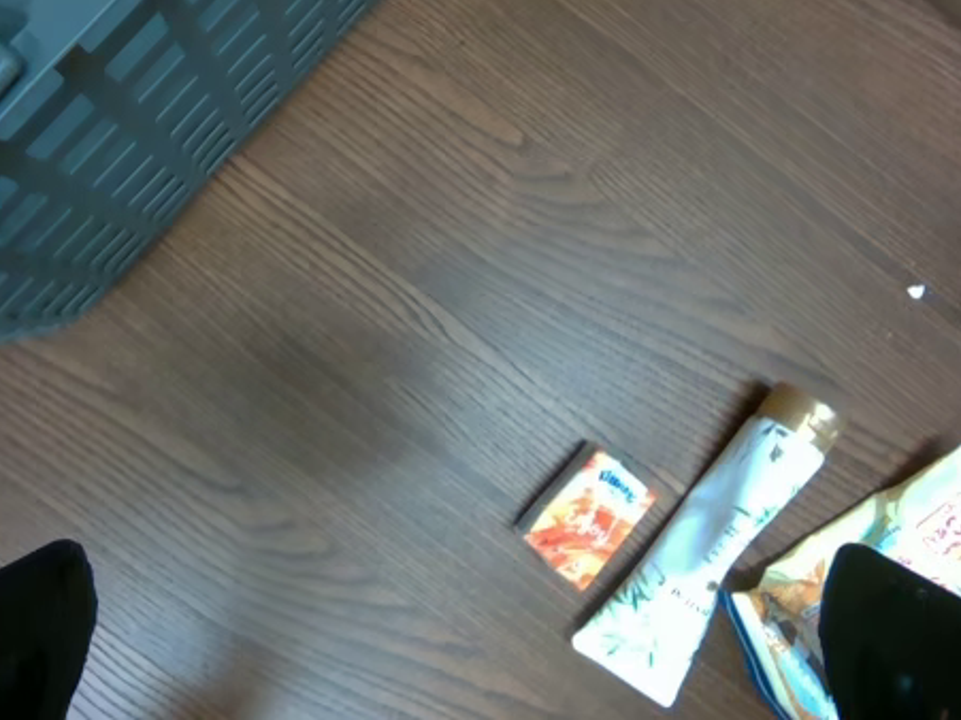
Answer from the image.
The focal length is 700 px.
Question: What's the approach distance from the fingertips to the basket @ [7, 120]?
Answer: 14.0 centimetres or so.

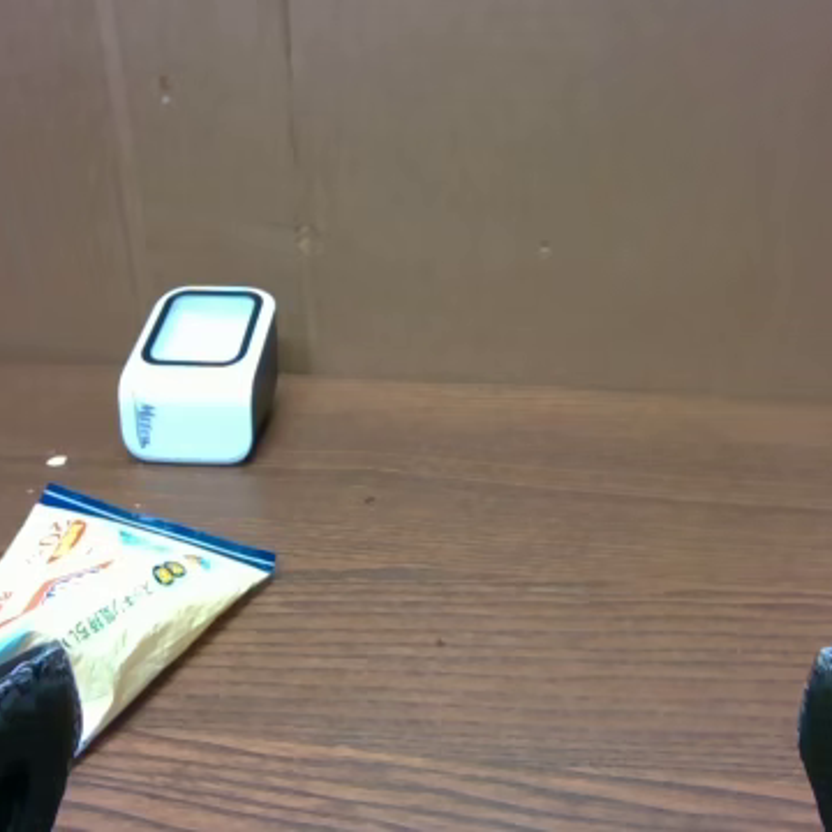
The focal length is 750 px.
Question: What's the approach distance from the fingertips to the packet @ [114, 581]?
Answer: 19.0 centimetres or so.

